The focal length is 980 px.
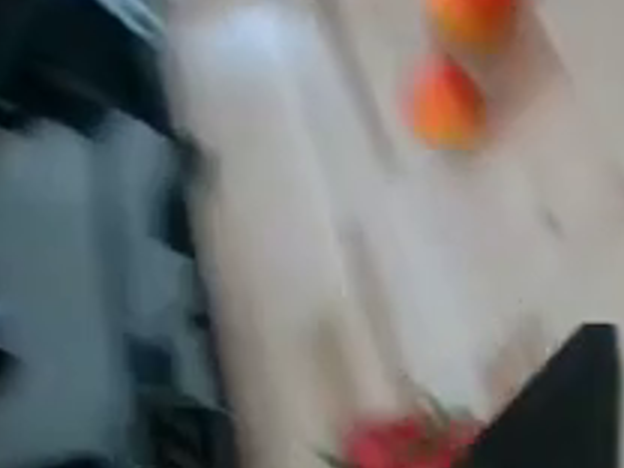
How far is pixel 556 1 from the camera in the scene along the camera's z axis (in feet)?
1.199

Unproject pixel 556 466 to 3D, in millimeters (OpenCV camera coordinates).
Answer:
(18, 17, 69)

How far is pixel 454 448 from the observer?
32.7 centimetres

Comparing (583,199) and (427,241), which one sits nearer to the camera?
(583,199)

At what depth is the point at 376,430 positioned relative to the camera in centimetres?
36.1

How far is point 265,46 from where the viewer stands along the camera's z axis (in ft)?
1.789

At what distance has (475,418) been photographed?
1.160 feet

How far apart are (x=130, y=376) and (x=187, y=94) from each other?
0.195m

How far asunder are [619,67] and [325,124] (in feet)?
0.588

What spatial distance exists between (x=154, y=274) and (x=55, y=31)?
30.3cm

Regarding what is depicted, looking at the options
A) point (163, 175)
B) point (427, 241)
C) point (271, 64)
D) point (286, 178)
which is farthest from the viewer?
point (163, 175)

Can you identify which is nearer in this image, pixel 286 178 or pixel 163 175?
pixel 286 178

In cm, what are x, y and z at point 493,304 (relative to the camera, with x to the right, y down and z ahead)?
(6.7, 2.6, 35.8)

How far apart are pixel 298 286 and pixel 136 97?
263mm

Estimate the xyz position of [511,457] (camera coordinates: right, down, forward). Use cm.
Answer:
(1.5, 1.7, 7.1)

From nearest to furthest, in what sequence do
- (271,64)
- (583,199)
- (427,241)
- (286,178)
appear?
1. (583,199)
2. (427,241)
3. (286,178)
4. (271,64)

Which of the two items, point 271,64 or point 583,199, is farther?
point 271,64

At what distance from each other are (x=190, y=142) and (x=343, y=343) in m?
0.203

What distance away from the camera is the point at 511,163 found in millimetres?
366

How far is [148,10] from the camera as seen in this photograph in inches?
26.58

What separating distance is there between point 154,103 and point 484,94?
12.04 inches

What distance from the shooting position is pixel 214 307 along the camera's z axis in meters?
0.524

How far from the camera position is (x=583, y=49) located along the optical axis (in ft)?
1.144
